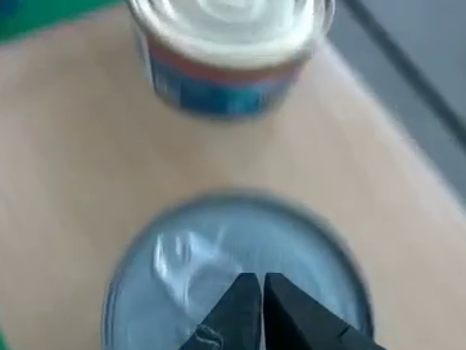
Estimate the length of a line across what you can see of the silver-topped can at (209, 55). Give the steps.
Physical size ≈ 6.8 cm
Edge pixels: (141, 55), (310, 55)
Size in pixels = 310 - 141 = 169 px
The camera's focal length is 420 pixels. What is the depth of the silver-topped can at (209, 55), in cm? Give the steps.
Depth = focal length · physical size / size in pixels = 420 · 6.8 / 169 = 16.9 cm
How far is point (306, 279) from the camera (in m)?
0.133
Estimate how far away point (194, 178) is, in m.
0.180
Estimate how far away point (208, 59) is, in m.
0.152
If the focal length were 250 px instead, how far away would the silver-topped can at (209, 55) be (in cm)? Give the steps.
Depth = focal length · physical size / size in pixels = 250 · 6.8 / 169 = 10.1 cm
